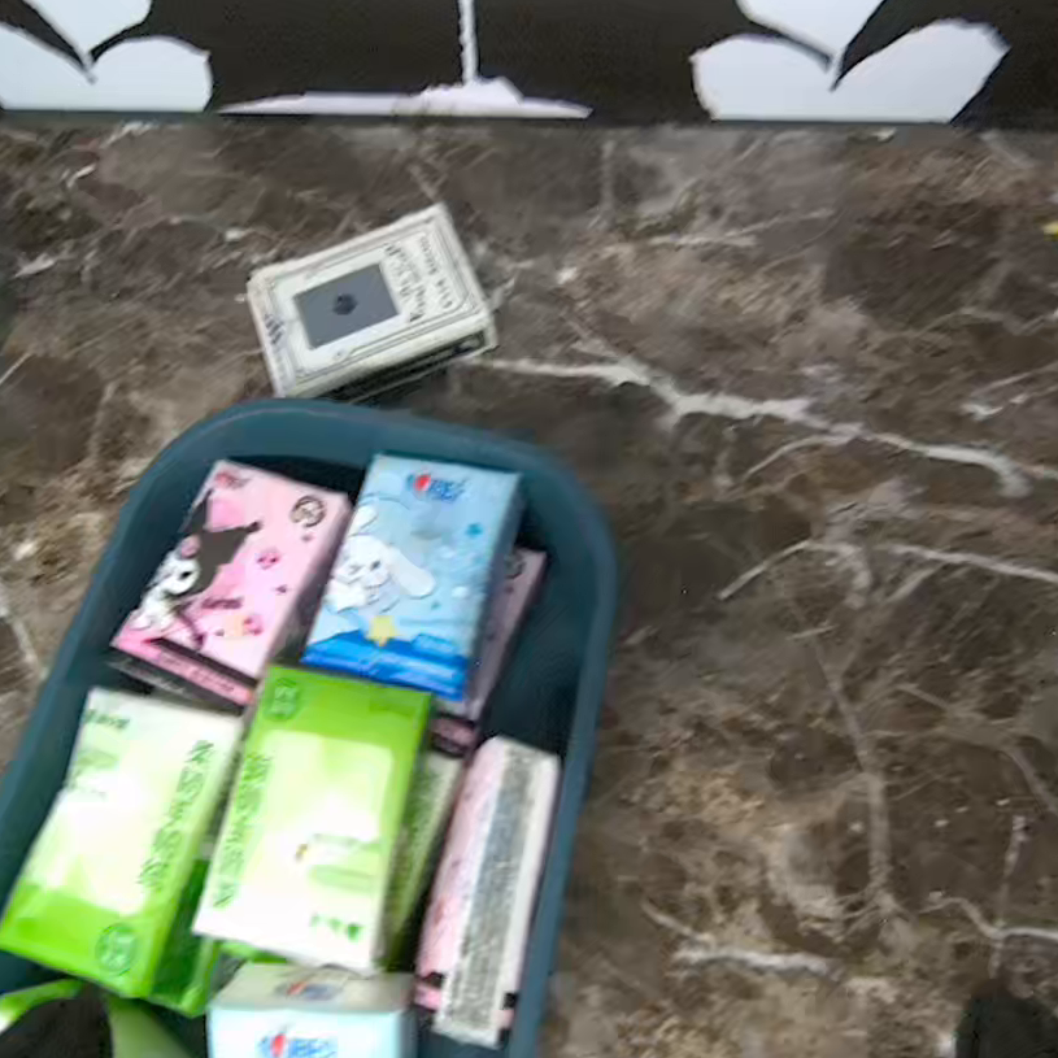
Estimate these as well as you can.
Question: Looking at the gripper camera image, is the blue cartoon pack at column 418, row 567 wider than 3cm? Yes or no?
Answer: yes

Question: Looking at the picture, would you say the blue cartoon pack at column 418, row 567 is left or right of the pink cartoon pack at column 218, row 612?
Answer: right

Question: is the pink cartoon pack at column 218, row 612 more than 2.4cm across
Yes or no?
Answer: yes

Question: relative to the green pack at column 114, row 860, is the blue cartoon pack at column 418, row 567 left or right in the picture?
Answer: right

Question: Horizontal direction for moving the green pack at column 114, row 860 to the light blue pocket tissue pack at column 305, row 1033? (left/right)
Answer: right

